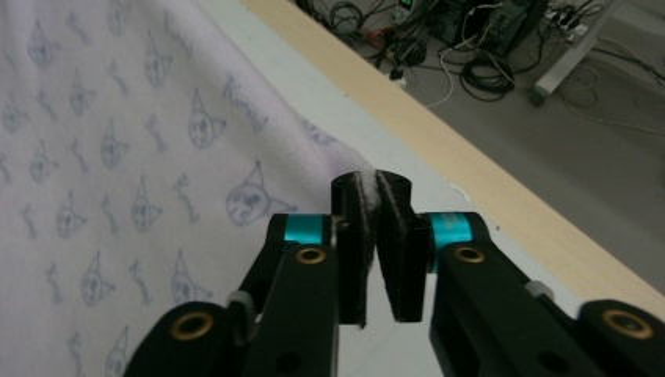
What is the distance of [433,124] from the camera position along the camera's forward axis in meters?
0.374

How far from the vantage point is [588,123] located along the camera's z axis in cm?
129.1

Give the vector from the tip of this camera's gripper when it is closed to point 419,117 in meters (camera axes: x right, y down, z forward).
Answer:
(0.088, -0.085, 0.266)

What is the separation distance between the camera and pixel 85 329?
0.210 meters

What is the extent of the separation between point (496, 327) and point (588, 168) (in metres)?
1.420

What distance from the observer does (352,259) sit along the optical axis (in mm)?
80

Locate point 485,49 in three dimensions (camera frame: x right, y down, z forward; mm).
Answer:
(667, -602, 1475)

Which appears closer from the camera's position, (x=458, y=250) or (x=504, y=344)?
(x=504, y=344)

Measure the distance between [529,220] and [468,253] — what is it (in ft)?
0.959

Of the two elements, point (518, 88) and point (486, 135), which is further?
point (518, 88)

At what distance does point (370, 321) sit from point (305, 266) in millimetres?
200

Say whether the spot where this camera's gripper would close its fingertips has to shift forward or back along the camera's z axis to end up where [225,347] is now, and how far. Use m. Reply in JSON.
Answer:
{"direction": "back", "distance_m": 0.061}

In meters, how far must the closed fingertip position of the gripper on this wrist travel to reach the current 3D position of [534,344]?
0.070

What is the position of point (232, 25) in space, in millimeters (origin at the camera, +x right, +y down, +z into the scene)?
(-123, -200, 420)

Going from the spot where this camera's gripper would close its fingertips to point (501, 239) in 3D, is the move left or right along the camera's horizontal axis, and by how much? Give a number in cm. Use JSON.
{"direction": "right", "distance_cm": 13.4}

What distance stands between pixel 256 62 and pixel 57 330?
0.303 m

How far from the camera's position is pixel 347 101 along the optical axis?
0.362 metres

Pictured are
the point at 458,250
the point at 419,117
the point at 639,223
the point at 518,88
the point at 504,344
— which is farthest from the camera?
the point at 518,88

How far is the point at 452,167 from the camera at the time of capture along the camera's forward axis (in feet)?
1.121

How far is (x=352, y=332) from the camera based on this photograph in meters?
0.239

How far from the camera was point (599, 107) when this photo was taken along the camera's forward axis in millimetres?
1342

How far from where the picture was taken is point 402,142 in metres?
0.335

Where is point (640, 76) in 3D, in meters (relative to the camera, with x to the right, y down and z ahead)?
(1.339, -0.485, 1.470)

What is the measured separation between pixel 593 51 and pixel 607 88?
0.260 m

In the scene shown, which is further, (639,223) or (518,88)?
(518,88)

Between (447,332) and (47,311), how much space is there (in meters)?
0.258

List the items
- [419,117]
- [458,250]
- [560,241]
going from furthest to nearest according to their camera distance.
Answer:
[419,117] → [560,241] → [458,250]
